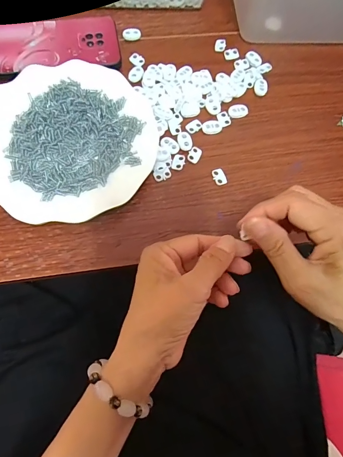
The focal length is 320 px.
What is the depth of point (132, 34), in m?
0.397
